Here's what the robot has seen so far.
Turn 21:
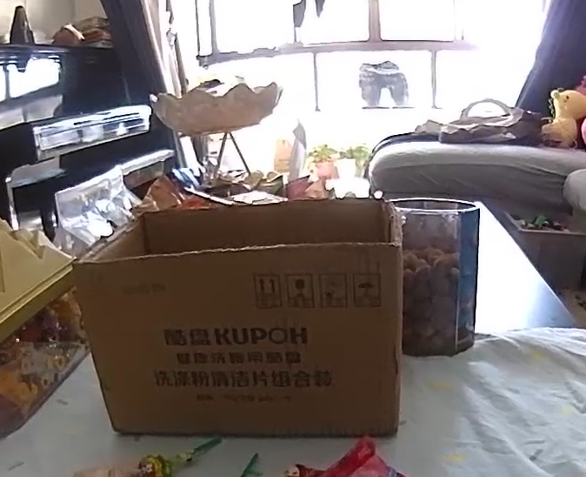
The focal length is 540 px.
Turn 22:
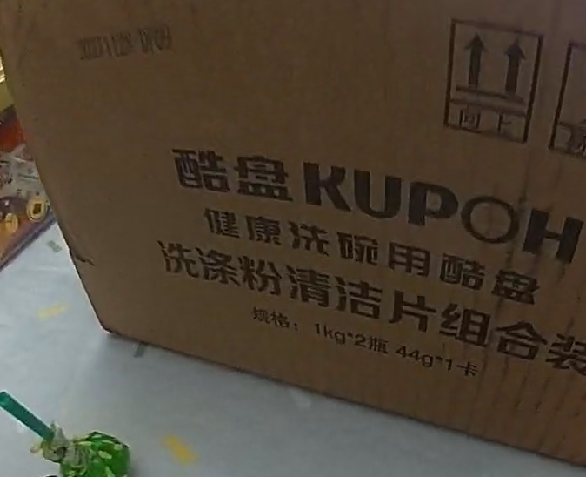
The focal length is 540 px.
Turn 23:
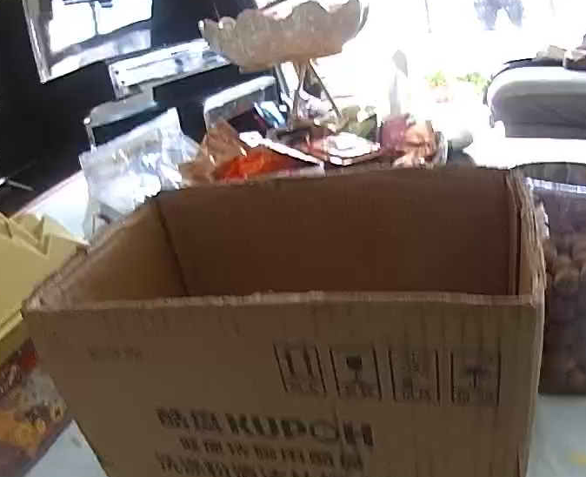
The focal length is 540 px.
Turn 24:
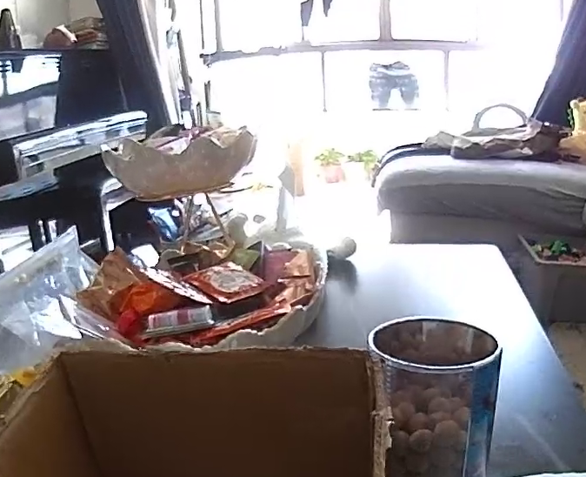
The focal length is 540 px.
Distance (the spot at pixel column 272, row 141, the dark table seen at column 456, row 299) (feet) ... 11
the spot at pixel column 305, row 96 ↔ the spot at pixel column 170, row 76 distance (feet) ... 6
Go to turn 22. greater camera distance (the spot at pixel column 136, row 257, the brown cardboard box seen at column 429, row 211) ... spot at pixel column 136, row 257
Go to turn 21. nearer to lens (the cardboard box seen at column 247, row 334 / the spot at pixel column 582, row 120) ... cardboard box seen at column 247, row 334
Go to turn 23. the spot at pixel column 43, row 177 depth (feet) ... 6
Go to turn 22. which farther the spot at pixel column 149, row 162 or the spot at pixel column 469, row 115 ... spot at pixel column 149, row 162
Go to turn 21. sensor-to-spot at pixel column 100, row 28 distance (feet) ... 9
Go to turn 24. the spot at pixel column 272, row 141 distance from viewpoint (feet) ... 14
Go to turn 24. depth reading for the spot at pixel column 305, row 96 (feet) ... 14
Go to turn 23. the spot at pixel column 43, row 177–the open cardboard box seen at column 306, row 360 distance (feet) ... 6
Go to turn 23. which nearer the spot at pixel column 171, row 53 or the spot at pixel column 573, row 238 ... spot at pixel column 573, row 238
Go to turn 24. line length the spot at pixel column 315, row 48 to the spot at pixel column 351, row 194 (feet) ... 4
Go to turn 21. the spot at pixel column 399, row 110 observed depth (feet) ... 14
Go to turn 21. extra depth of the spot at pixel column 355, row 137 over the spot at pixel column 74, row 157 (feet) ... 7
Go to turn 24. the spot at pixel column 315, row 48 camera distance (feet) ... 14
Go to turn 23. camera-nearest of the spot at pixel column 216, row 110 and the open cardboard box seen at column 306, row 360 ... open cardboard box seen at column 306, row 360
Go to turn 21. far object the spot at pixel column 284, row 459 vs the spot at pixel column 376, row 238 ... spot at pixel column 376, row 238
